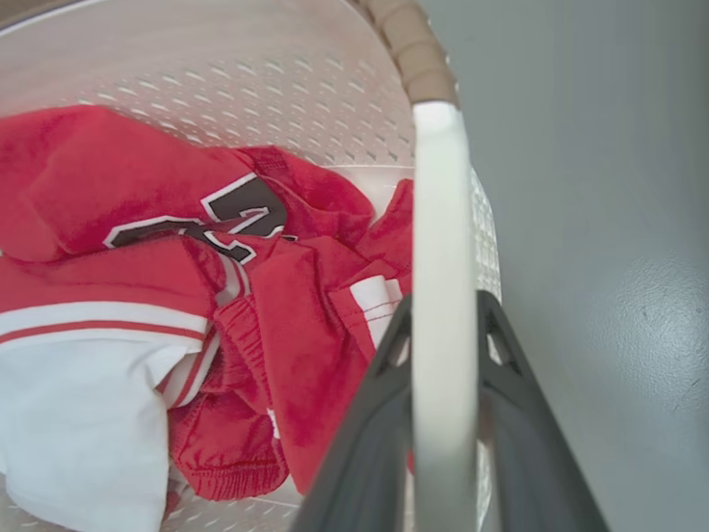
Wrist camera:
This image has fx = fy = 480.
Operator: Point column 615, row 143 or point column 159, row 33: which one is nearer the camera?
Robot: point column 159, row 33
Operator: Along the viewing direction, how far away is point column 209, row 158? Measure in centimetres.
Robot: 21 centimetres
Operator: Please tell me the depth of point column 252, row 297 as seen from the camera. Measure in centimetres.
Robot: 21 centimetres
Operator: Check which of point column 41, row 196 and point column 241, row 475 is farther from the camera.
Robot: point column 241, row 475
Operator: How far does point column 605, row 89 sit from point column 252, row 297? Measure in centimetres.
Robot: 19 centimetres
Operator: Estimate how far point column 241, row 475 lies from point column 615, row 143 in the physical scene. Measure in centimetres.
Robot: 24 centimetres
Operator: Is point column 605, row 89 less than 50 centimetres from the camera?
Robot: yes
